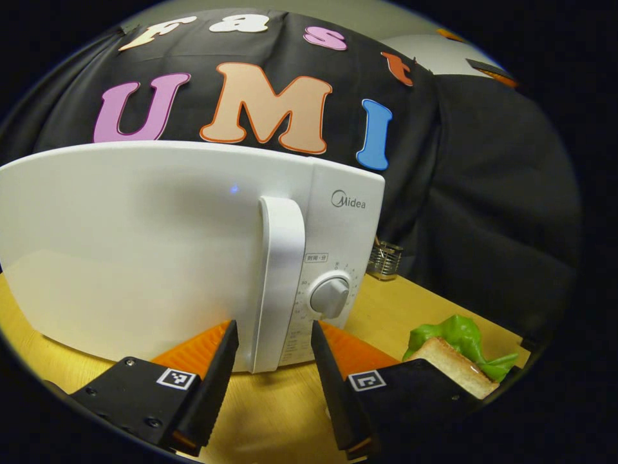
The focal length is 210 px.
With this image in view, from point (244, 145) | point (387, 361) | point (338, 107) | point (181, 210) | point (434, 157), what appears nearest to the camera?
point (387, 361)

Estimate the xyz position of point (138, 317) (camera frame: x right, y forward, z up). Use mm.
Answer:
(-125, 101, -74)

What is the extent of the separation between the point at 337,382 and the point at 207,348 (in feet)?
0.251

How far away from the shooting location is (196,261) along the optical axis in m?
0.116

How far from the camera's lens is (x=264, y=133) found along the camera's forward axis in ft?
1.451

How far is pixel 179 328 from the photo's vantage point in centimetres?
11.7

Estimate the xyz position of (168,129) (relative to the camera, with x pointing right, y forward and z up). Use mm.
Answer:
(-323, 349, 286)

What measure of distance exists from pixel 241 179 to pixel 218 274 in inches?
2.83

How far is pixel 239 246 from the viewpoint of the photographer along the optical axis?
0.126m

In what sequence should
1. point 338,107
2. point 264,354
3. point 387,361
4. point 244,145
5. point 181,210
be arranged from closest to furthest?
1. point 387,361
2. point 181,210
3. point 264,354
4. point 244,145
5. point 338,107

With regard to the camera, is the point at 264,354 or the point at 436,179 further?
the point at 436,179

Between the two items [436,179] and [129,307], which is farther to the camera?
[436,179]

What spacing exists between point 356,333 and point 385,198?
1.774ft

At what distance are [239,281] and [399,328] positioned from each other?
0.323 meters

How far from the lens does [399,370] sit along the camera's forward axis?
6.8 cm

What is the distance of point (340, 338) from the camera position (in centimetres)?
12.1

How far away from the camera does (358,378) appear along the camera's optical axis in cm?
6.7

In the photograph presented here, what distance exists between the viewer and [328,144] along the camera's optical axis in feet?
1.737

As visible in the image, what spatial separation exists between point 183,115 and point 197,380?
55.4 centimetres

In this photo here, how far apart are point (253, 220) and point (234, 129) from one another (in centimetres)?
41.5

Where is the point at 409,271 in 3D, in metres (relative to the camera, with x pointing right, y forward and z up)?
(0.486, 0.883, -0.206)

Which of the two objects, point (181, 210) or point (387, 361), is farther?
point (181, 210)

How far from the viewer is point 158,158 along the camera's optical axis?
9.1cm
